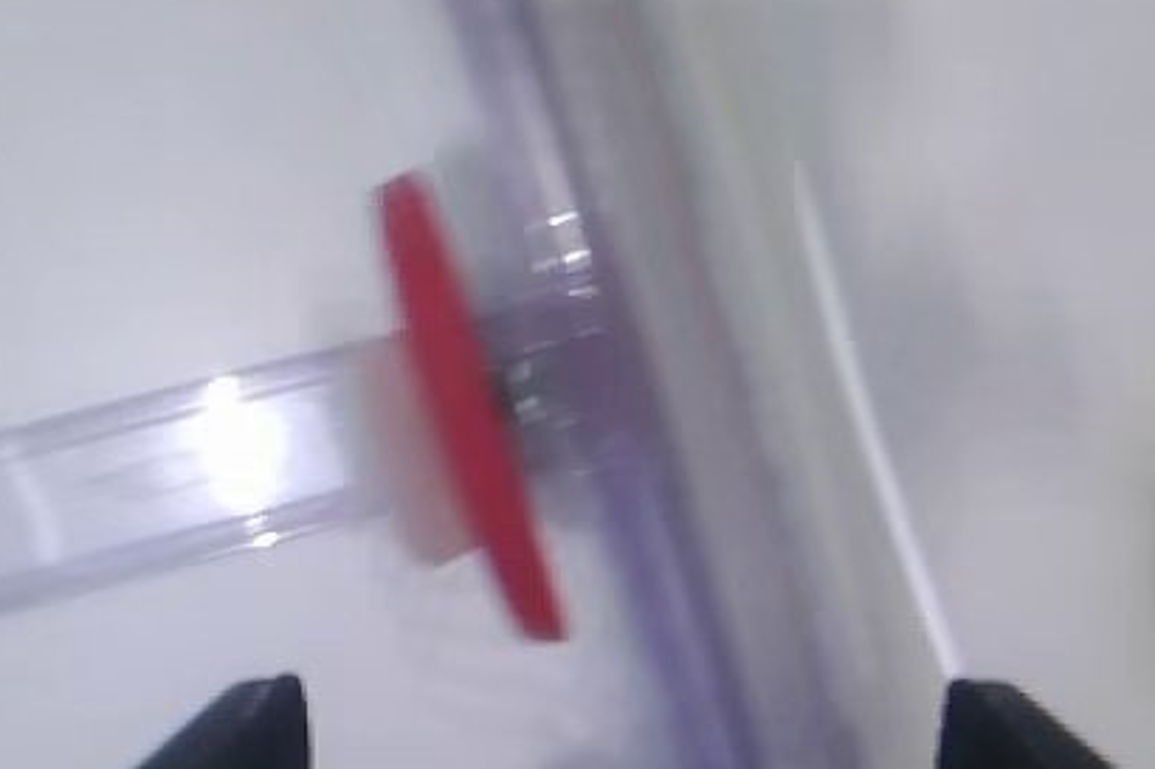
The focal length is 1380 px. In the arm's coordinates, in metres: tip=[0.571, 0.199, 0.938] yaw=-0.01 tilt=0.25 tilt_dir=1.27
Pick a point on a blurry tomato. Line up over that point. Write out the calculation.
Blurry tomato: pixel (471, 409)
Going straight down, the gripper lands at: (559, 448)
Offset right in the image ≈ -0.015 m
Offset up in the image ≈ 0.018 m
Image right, in the arm's axes = (cos(yaw), sin(yaw)) = (cos(-0.01), sin(-0.01)) = (1.000, -0.010)
Image up, in the arm's axes = (-sin(yaw), cos(yaw)) = (0.010, 1.000)
Move = offset right · image right + offset up · image up = -0.015 · (1.000, -0.010) + 0.018 · (0.010, 1.000) = (-0.015, 0.018) m
New position = tip + move = (0.571, 0.199) + (-0.015, 0.018) = (0.556, 0.217) m
Length of the move = √((-0.015)² + 0.018²) = 0.023 m
Lined up before moving (within 0.02 m)? 0.023 ≥ 0.02, so no
